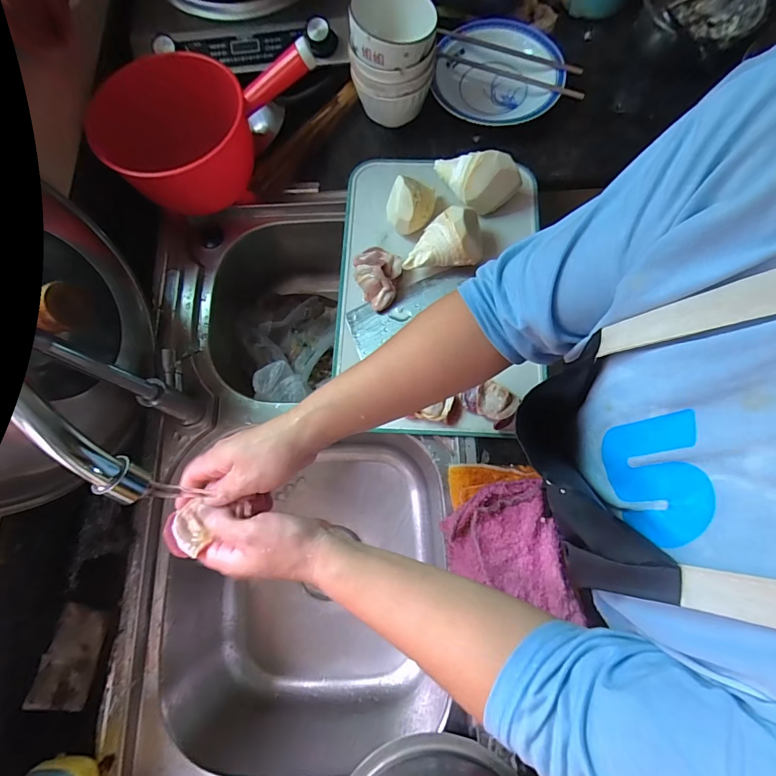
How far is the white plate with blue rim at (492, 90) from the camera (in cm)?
61.9
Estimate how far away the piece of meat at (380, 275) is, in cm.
54.0
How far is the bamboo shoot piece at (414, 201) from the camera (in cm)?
54.3
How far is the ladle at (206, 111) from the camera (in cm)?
55.8
